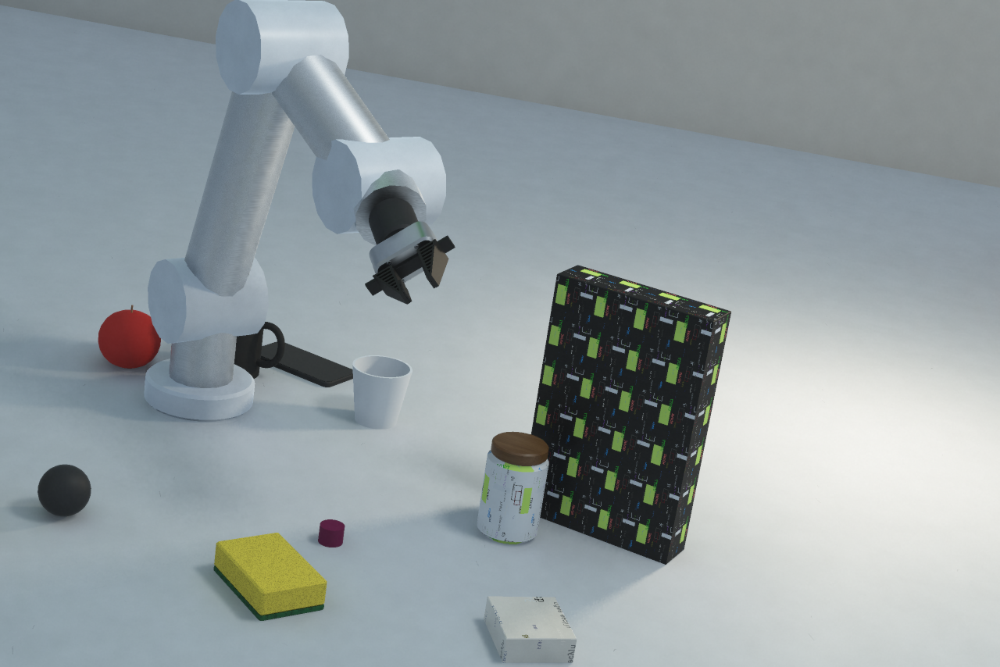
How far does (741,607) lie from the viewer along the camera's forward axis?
192.9 centimetres

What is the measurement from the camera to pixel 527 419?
2354 millimetres

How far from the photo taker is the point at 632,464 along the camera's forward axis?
199.1 cm

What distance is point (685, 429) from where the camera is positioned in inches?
76.67

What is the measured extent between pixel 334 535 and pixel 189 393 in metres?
0.367

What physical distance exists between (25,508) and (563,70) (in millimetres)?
2558

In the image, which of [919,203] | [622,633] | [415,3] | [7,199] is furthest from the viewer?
[415,3]

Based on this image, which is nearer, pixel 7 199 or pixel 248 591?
pixel 248 591

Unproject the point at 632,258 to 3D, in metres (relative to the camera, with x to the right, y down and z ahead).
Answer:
(0.239, -0.136, 3.138)

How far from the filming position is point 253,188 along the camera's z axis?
2.067 meters

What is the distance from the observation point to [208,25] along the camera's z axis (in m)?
4.365

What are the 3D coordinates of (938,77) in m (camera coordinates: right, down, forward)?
(1.026, -0.598, 4.066)

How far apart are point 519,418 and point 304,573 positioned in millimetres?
623

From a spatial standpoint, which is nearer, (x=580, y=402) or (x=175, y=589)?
(x=175, y=589)

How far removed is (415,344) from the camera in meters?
2.564

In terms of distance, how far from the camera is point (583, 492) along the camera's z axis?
2.032 meters

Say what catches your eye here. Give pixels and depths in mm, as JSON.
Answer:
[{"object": "sponge", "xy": [269, 576], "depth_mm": 1771}, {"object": "jar", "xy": [513, 488], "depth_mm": 1963}]

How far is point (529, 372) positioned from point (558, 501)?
491 millimetres
